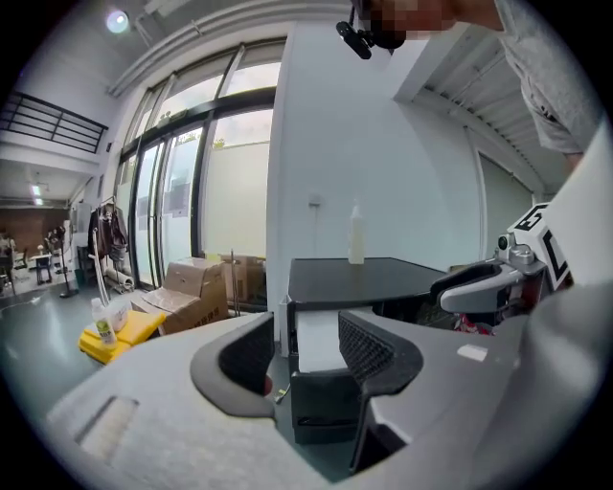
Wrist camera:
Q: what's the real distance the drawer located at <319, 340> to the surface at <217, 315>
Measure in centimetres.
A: 130 centimetres
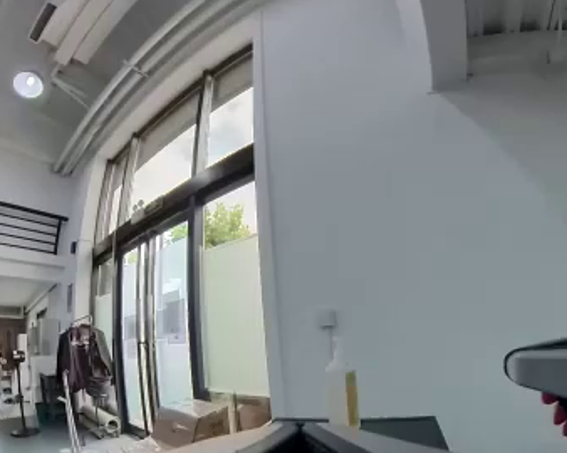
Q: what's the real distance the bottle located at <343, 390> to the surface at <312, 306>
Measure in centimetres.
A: 62 centimetres
